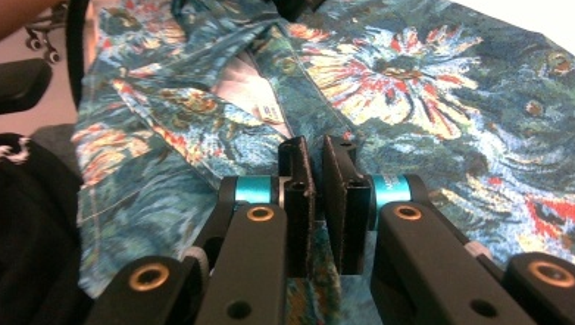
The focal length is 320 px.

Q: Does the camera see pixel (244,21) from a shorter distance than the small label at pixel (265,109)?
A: No.
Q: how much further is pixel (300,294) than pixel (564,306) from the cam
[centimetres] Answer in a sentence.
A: It's 7.1 centimeters farther away.
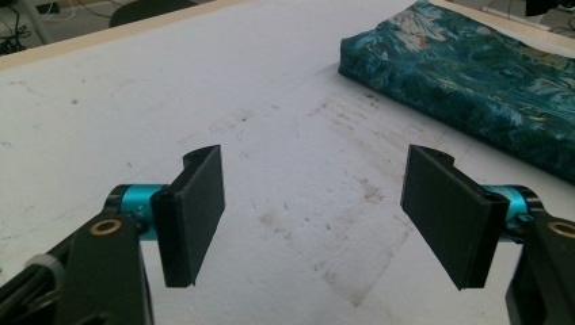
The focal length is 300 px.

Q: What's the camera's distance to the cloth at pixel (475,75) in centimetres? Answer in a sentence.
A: It's 30.3 centimeters away.
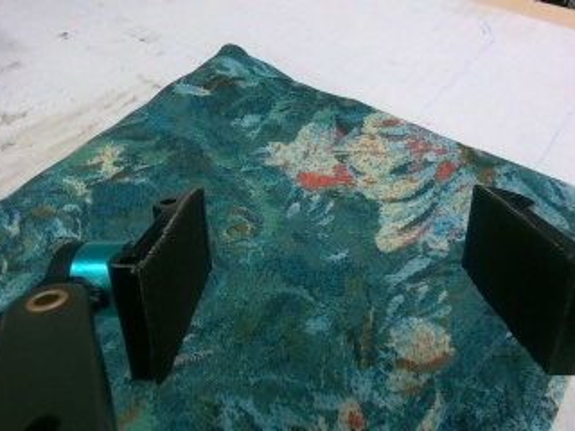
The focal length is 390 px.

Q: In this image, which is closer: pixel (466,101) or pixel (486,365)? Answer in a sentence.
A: Pixel (486,365) is nearer the lens.
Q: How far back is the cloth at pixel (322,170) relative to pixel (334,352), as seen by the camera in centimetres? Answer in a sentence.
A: The cloth at pixel (322,170) sits 5.9 centimeters further back.
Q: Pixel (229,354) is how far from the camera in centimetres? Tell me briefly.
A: 13.5 centimeters or so.
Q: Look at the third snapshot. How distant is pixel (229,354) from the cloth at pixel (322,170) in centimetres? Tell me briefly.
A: Around 9.5 centimeters.
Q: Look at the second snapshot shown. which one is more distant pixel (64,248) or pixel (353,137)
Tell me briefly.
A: Farther: pixel (353,137)
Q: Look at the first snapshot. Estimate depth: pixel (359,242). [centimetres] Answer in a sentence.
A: Pixel (359,242) sits about 8.6 centimeters away.
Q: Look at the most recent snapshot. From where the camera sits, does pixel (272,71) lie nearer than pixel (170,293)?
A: No.
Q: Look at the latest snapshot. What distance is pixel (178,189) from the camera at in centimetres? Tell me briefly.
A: Roughly 18.7 centimeters from the viewpoint.
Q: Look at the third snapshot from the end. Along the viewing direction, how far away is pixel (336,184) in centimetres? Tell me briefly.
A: Close to 9.0 centimeters.
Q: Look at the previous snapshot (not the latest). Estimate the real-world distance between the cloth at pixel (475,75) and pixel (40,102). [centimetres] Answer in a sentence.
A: They're about 41.4 centimeters apart.
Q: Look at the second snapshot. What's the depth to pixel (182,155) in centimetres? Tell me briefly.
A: Approximately 21.9 centimeters.
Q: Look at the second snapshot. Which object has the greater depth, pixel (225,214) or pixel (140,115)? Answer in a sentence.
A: Pixel (140,115) is further away.
